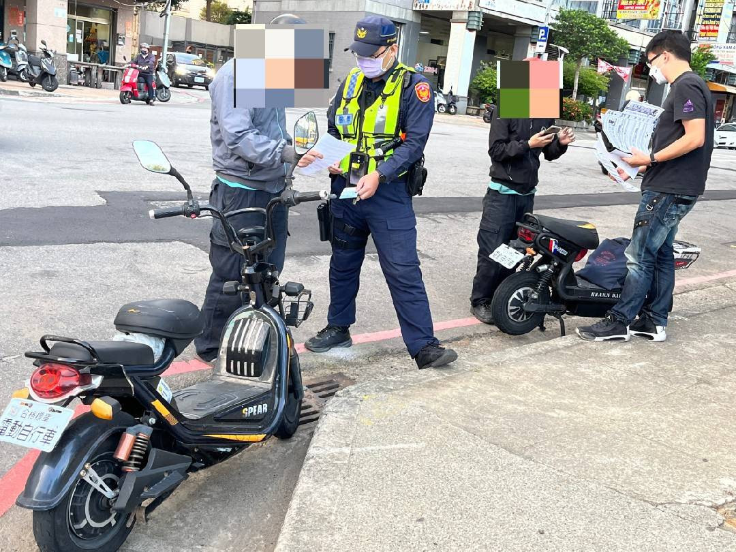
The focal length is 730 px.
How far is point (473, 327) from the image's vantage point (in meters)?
5.54

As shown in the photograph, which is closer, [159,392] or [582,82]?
[159,392]

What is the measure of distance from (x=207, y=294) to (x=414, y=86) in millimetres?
1662

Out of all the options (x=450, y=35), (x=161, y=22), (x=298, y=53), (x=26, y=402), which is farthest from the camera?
(x=161, y=22)

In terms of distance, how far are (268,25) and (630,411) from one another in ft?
8.91

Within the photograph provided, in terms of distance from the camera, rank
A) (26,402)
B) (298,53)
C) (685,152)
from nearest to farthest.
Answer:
(26,402) → (298,53) → (685,152)

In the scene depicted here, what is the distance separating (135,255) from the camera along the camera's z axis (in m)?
6.12

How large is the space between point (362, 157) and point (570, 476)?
6.84 ft

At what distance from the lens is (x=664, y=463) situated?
327 cm

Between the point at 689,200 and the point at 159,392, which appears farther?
the point at 689,200

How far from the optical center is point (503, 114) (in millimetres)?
4922

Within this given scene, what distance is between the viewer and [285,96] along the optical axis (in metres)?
3.81

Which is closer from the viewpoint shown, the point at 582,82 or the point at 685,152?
the point at 685,152

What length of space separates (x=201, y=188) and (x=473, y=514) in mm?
6918

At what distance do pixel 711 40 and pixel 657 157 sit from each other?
78.7ft

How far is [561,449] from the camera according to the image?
332 cm

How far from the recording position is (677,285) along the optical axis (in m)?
7.01

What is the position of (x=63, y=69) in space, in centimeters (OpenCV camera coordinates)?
(-992, -672, 2391)

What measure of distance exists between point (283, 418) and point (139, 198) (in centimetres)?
531

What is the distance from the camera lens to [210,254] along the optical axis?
4.17m

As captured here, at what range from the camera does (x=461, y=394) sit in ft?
12.6

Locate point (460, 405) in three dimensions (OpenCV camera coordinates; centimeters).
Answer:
(47, 65, 369)

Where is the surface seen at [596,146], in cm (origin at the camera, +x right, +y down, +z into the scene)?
(153, -87, 491)
